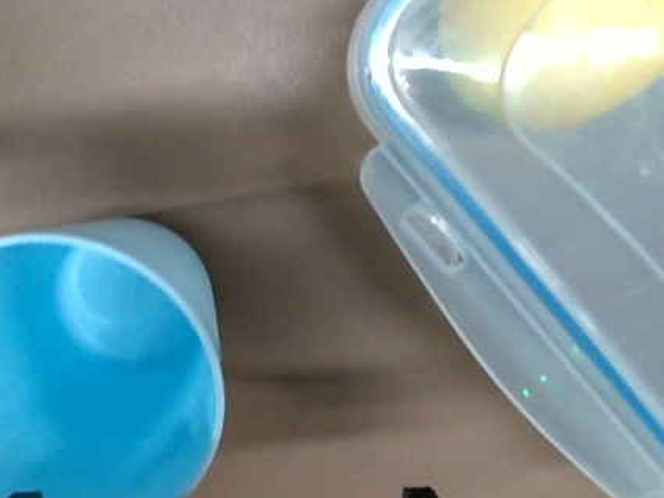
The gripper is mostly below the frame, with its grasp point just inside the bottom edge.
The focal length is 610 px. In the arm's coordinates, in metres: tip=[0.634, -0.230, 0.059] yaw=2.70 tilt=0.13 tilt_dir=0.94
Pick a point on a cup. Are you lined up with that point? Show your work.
Cup: pixel (54, 355)
Where the gripper would land: (239, 390)
Gap right in the picture ≈ -0.062 m
Gap up in the picture ≈ 0.022 m
Picture right, in the arm's axes = (cos(yaw), sin(yaw)) = (cos(2.70), sin(2.70)) = (-0.904, 0.427)
Picture up, in the arm's axes = (-sin(yaw), cos(yaw)) = (-0.427, -0.904)
Move = gap right × picture right + gap up × picture up = -0.062 × (-0.904, 0.427) + 0.022 × (-0.427, -0.904) = (0.047, -0.046) m
New position = tip + move = (0.634, -0.230) + (0.047, -0.046) = (0.681, -0.276) m
Length of the move = √(0.047² + (-0.046)²) = 0.066 m
Lined up (within 0.02 m)? 0.066 ≥ 0.02, so no
